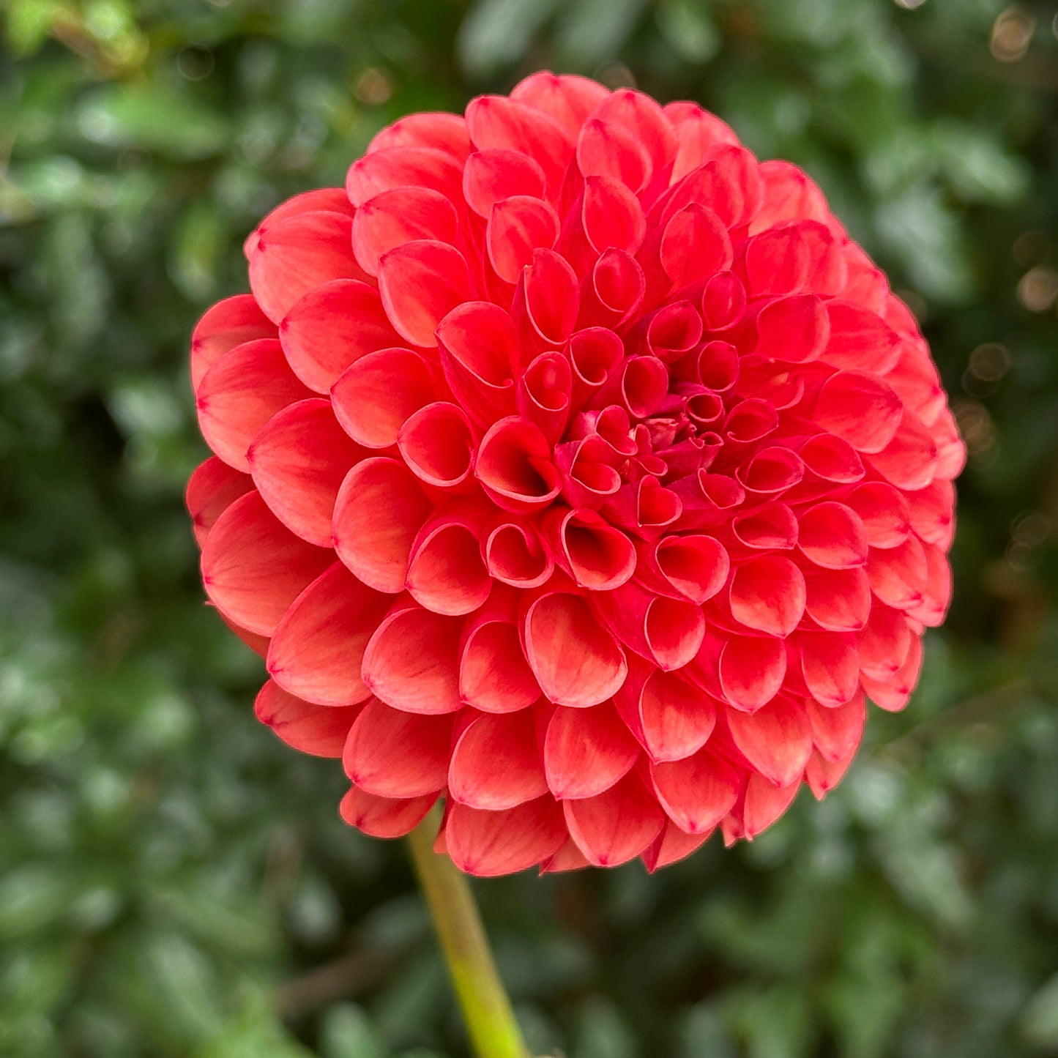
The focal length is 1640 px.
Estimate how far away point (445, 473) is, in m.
0.21
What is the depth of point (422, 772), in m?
0.21
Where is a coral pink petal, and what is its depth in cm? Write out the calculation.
Location: (302, 466)
Edge pixels: (302, 401), (304, 539)
Apparent span = √((304 − 302)² + (539 − 401)²) = 138 px
Real span ≈ 1.7 cm
Depth = focal length × real span ÷ apparent span = 1640 × 1.7 ÷ 138 = 20.2 cm
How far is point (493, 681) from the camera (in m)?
0.20
